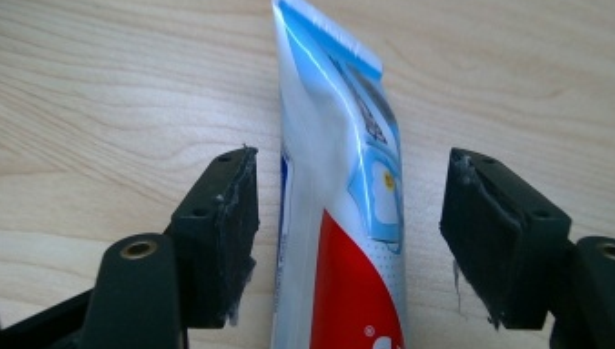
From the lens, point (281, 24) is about 119 millimetres away.
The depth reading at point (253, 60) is 163 millimetres.
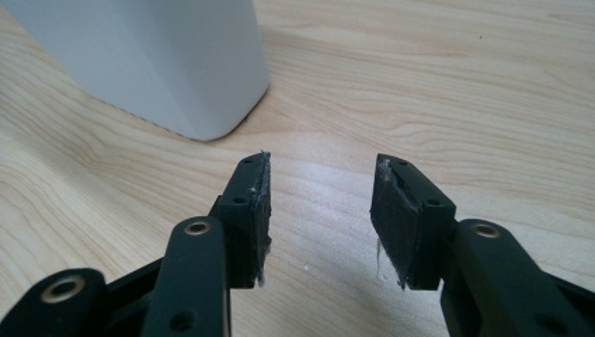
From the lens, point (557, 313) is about 49 millimetres away.
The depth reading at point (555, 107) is 164 millimetres.
